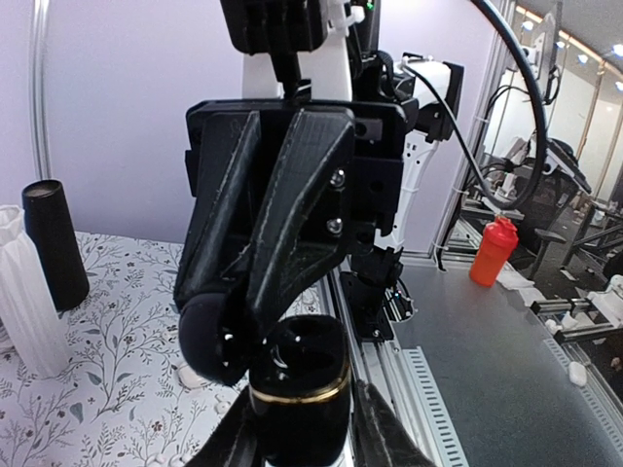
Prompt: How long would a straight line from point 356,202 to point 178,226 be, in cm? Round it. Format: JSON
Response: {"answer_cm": 69}

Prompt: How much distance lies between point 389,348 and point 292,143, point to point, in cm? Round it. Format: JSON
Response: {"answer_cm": 50}

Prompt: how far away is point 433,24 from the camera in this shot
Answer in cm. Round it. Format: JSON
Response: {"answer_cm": 57}

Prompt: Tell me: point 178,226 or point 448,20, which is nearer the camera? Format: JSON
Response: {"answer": "point 448,20"}

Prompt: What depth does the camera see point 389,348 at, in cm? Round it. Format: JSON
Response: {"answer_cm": 53}

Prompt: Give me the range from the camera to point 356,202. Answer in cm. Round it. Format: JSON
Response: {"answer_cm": 15}

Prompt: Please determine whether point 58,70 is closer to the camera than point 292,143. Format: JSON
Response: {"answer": false}

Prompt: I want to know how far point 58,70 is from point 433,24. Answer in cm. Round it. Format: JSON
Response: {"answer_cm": 83}

